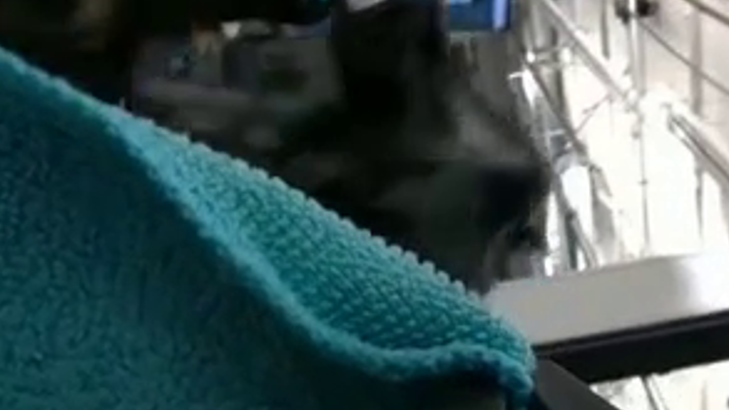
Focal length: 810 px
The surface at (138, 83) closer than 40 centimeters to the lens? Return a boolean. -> true
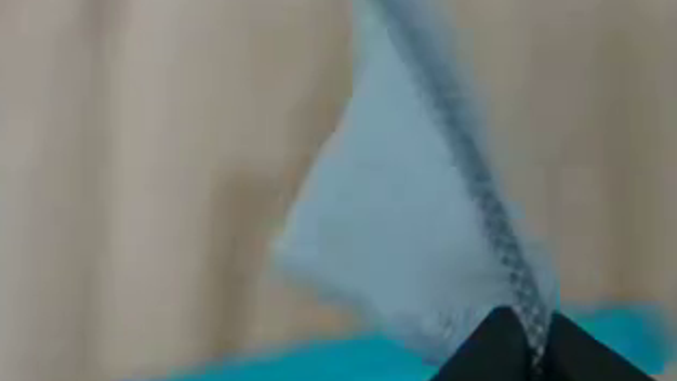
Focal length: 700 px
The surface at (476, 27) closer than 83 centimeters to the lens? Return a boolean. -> true
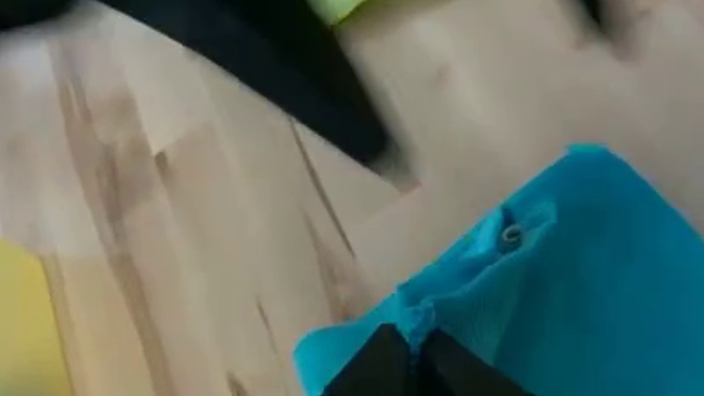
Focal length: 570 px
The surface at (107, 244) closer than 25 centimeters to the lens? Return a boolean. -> false
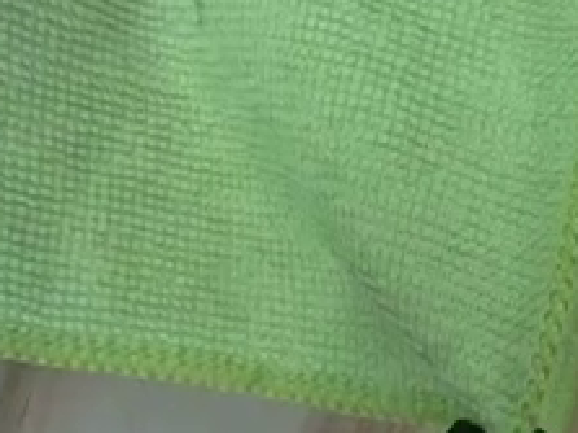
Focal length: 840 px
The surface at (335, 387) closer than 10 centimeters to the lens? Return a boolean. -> false
